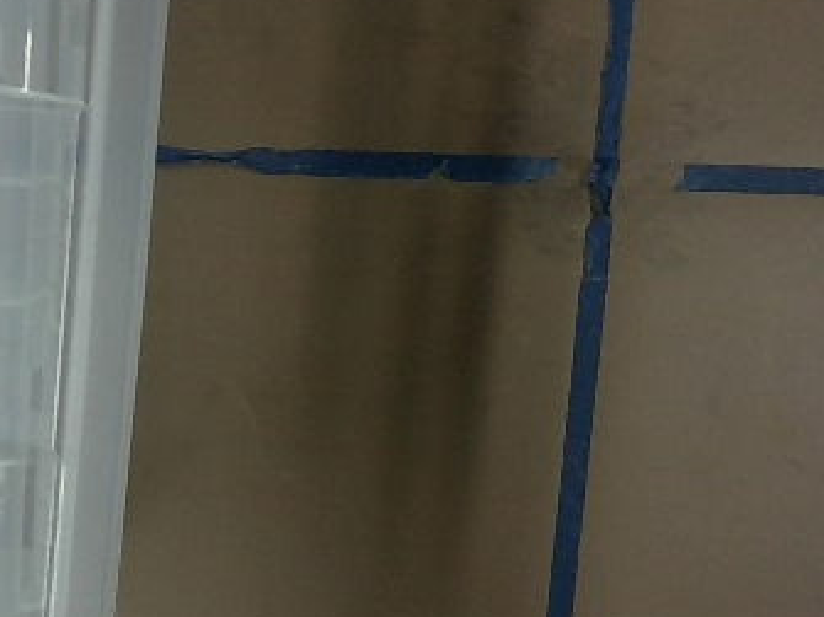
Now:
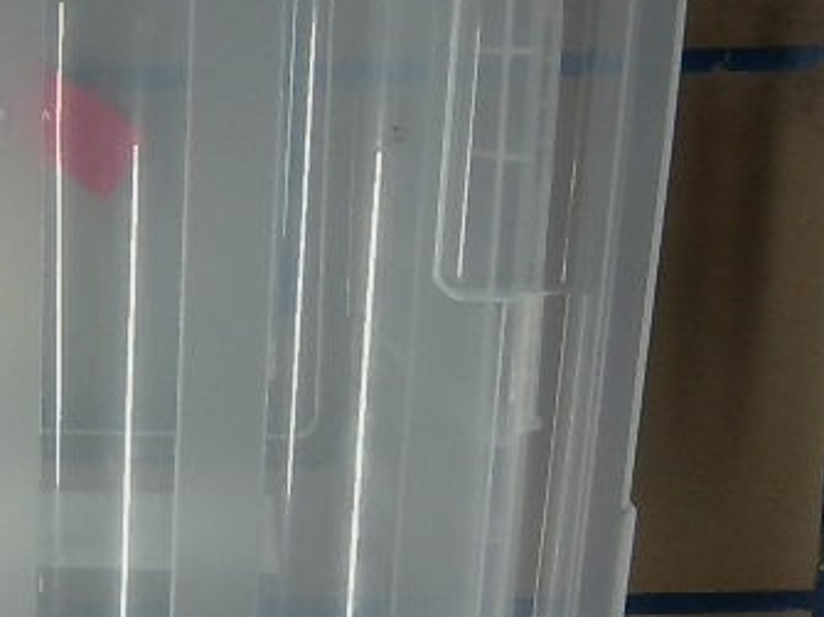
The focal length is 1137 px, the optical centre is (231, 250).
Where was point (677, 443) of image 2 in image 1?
[386, 578]
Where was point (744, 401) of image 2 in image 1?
[459, 538]
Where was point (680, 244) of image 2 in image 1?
[391, 364]
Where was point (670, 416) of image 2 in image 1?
[378, 548]
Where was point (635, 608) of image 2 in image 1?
out of view
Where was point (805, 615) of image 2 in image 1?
out of view
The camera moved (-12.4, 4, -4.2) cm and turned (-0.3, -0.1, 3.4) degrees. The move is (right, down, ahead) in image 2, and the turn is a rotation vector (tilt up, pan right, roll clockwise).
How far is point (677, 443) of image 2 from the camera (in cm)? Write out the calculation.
Same point in image 1: (386, 578)
Lens distortion: small
With the camera's turn undone = (386, 578) rotated by (0.3, 0.1, -3.4) degrees = (407, 562)
Parallax in x = 407 - 677 = -270 px
Pixels from centre = 407 - 231 = 176 px
Depth = (focal length * move right - pixels from centre * move ahead) / parallax = (1137 * (-12.4) - 176 * (-4.2)) / (-270) = (-14098.8 - (-739.2)) / (-270) = -13359.6 / (-270) = 49.5 cm
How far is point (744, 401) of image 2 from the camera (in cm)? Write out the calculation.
Same point in image 1: (459, 538)
Lens distortion: small
With the camera's turn undone = (459, 538) rotated by (0.3, 0.1, -3.4) degrees = (477, 518)
Parallax in x = 477 - 744 = -267 px
Pixels from centre = 477 - 231 = 246 px
Depth = (focal length * move right - pixels from centre * move ahead) / parallax = (1137 * (-12.4) - 246 * (-4.2)) / (-267) = (-14098.8 - (-1033.2)) / (-267) = -13065.6 / (-267) = 48.9 cm
